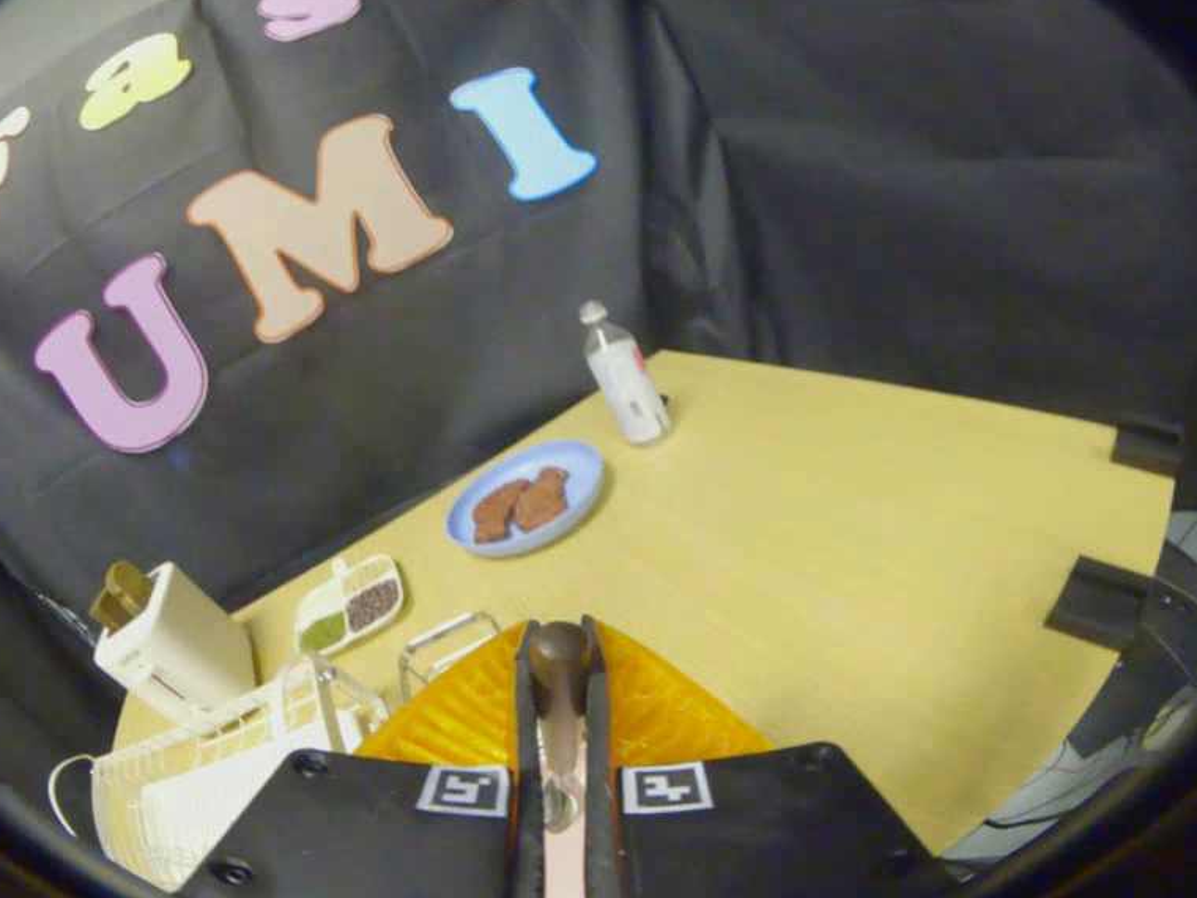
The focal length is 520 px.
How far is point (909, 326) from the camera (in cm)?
82.2
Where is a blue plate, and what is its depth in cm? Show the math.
Pixel: (564, 452)
Opposite edges: (452, 538), (603, 462)
Span in the image = √((603 − 452)² + (538 − 462)²) = 169 px
Actual span ≈ 21.2 cm
Depth = focal length × actual span / span in the image = 520 × 21.2 / 169 = 65.2 cm
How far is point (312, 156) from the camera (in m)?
0.69
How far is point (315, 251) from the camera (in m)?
0.74
